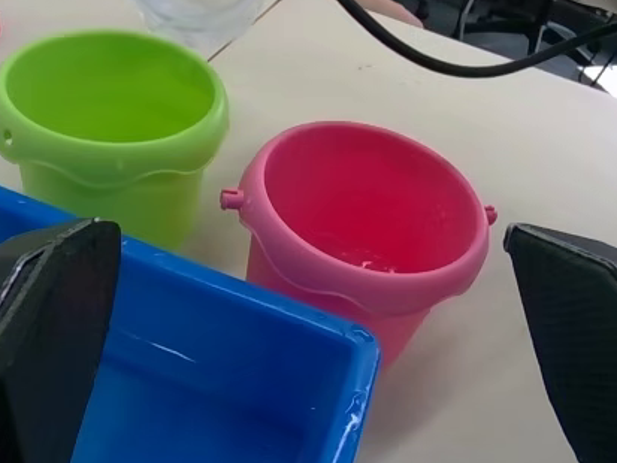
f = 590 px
Q1. What's the distance to the surface at (305, 154) from the camera position?
A: 0.306 m B: 0.181 m
A1. A

Q2. Which of the surface at (431, 157) and the surface at (250, 193) is at the greater distance from the camera?
A: the surface at (250, 193) B: the surface at (431, 157)
A2. B

Q3. From this vantage point, how far off is the surface at (439, 175)?
A: 0.315 m B: 0.486 m
A3. A

Q4. how far away is the surface at (401, 329) from the camera in this shot
A: 0.145 m B: 0.285 m
A4. B

